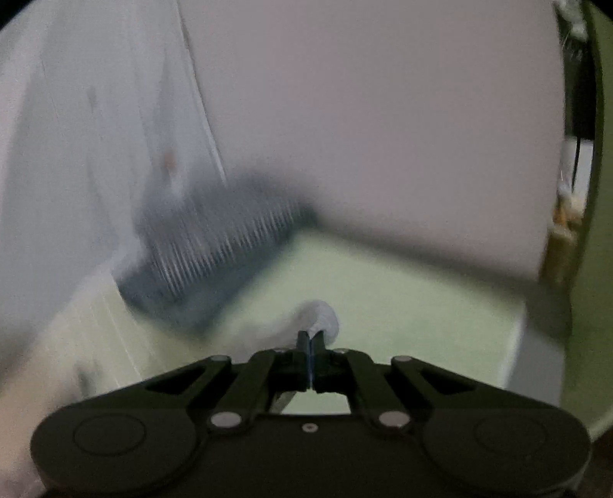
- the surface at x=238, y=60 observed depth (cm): 46
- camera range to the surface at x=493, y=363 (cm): 22
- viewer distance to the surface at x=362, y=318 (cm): 33
